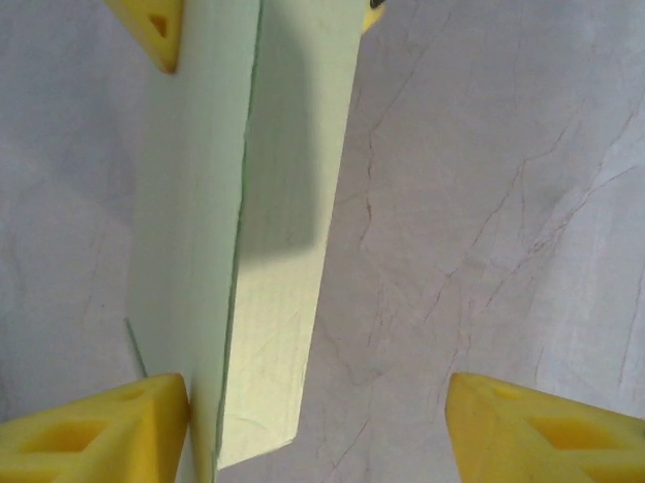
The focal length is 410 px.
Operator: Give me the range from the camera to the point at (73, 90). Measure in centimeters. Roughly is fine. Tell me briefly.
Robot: About 27 cm from the camera.
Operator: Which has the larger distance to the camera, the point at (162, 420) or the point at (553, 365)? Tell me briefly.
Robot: The point at (553, 365).
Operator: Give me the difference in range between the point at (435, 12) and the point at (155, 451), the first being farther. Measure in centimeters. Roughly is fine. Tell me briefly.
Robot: I'd say 17 cm.
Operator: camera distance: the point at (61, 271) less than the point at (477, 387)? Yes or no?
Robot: no
